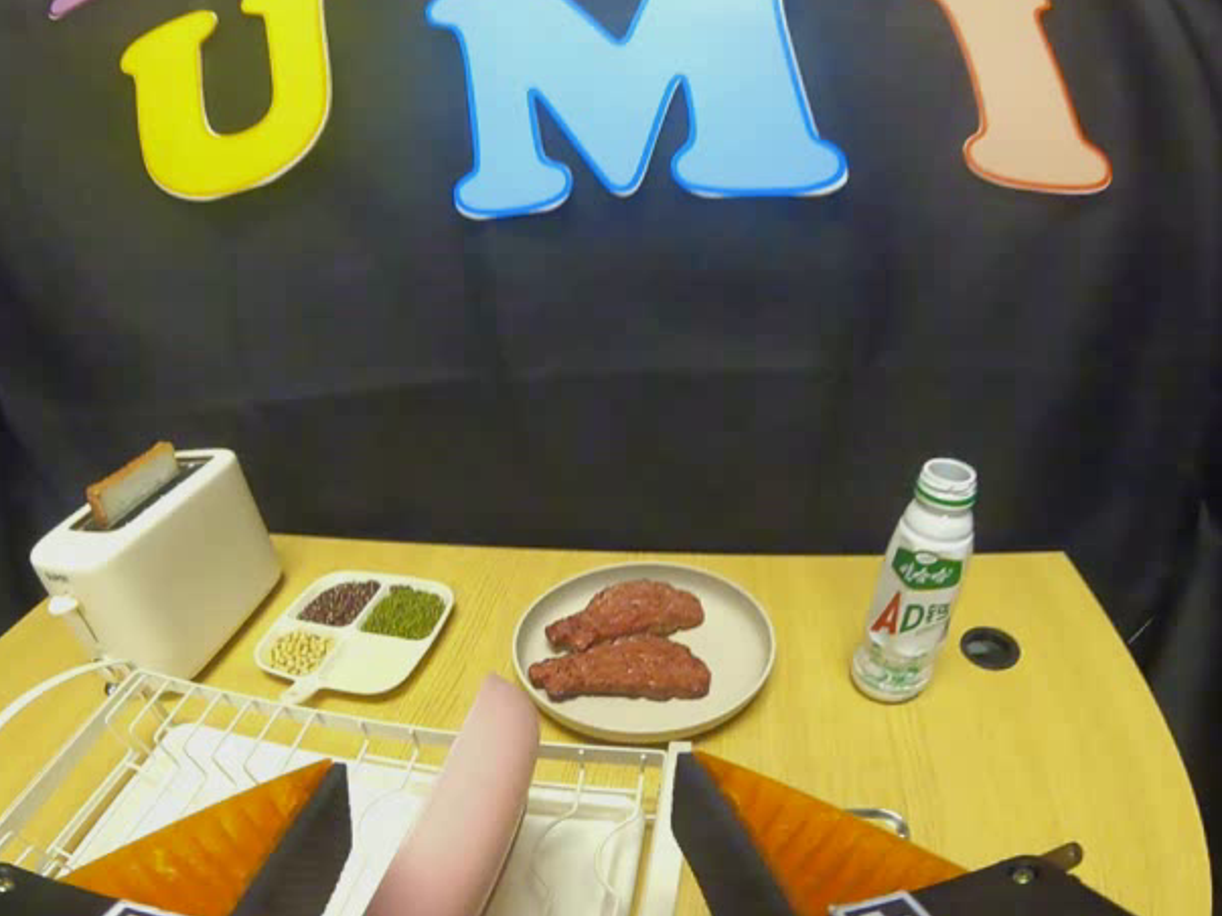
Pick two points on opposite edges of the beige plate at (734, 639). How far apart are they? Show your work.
Actual size ≈ 20.3 cm
Edge pixels: (515, 653), (773, 653)
Size in the image = 773 - 515 = 258 px
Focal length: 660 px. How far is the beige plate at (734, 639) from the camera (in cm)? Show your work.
Depth = focal length · actual size / size in the image = 660 · 20.3 / 258 = 51.9 cm
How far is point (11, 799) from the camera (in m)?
0.374
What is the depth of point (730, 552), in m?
0.681
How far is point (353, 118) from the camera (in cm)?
55.0
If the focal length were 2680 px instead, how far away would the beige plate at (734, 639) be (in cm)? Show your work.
Depth = focal length · actual size / size in the image = 2680 · 20.3 / 258 = 210.9 cm
